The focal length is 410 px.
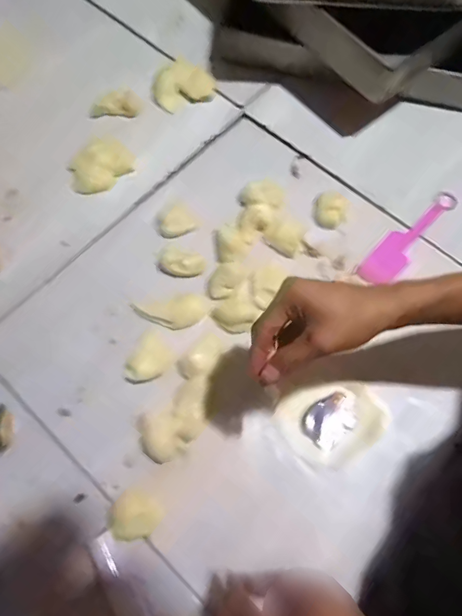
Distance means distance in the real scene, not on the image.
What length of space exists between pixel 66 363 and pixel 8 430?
9.2 centimetres

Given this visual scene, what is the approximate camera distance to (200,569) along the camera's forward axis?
16.22 inches

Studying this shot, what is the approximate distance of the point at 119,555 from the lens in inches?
15.98

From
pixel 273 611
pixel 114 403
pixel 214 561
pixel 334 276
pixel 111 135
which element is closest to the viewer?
pixel 273 611

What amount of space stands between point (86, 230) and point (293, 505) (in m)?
0.426

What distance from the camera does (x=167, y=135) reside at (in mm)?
605

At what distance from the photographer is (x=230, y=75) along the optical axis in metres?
0.678

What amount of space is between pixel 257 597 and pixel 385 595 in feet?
0.375

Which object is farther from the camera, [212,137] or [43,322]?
[212,137]

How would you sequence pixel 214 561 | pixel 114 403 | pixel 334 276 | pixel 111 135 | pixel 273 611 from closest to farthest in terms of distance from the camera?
pixel 273 611 → pixel 214 561 → pixel 114 403 → pixel 334 276 → pixel 111 135

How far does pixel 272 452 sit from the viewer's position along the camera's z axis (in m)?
0.453

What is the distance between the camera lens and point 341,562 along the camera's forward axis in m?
0.410

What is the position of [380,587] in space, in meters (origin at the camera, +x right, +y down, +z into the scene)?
(0.134, 0.251, 0.369)

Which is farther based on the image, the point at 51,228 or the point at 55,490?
the point at 51,228

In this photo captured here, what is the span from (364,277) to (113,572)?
0.438m

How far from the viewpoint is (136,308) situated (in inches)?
19.80

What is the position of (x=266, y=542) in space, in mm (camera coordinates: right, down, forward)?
(36, 242, 423)

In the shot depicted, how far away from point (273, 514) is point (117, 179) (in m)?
0.470

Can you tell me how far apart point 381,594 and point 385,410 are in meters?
0.175

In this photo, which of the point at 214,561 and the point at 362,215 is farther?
the point at 362,215

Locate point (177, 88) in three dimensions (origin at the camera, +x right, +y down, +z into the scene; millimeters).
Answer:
(-80, -331, 618)

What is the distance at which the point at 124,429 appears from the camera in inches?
17.75

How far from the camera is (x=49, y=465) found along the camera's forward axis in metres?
0.442
